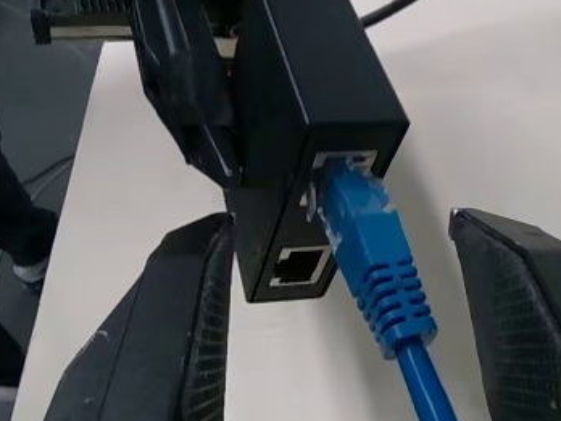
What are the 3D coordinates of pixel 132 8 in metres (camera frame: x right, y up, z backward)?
(-0.036, 0.050, -0.154)

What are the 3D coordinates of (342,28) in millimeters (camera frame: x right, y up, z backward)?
(12, 36, -123)

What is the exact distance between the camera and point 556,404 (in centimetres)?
6.6

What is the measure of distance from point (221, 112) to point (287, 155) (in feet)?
0.084

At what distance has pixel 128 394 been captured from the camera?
0.202 ft

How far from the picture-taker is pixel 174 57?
0.444ft

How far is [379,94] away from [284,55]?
19 millimetres

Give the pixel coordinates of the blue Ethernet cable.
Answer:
[378, 262]

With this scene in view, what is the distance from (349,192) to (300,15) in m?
0.038

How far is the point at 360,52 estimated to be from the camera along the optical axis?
0.393ft

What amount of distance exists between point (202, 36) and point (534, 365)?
0.321 ft

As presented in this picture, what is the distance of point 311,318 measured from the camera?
0.755 ft

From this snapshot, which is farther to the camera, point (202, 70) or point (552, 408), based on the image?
point (202, 70)

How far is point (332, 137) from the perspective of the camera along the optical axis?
0.110 meters

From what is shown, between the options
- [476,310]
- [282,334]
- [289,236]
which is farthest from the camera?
[282,334]

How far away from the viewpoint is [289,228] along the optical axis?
0.411 ft

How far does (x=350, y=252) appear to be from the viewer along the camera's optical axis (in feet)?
0.349
